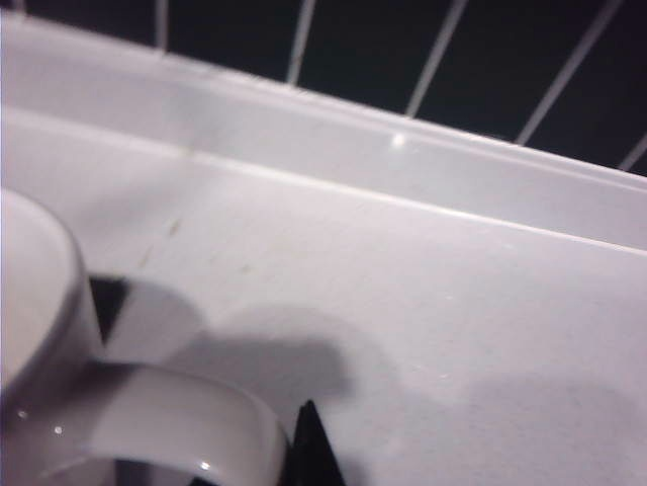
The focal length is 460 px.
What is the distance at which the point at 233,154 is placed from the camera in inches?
11.87

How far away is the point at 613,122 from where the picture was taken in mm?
291

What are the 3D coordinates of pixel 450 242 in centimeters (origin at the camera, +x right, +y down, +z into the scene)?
(8.2, 0.1, 31.0)

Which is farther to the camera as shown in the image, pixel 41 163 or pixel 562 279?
pixel 562 279

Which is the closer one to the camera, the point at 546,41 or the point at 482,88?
the point at 546,41

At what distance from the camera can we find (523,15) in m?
0.25

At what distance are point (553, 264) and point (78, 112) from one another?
0.33 m

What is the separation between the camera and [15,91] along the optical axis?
0.907 feet

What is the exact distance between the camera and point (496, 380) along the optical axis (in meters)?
0.24

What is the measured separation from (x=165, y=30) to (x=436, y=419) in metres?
0.25

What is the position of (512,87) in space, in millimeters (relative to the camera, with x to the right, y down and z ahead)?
(110, -92, 278)

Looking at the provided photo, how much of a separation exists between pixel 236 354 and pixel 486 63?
0.21 meters

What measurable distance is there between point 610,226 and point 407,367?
20.4cm

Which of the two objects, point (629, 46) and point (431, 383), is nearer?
point (431, 383)

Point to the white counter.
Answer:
(404, 305)

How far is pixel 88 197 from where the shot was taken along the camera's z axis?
26.0 centimetres

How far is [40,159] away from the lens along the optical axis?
0.883ft

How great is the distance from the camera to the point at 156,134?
293mm
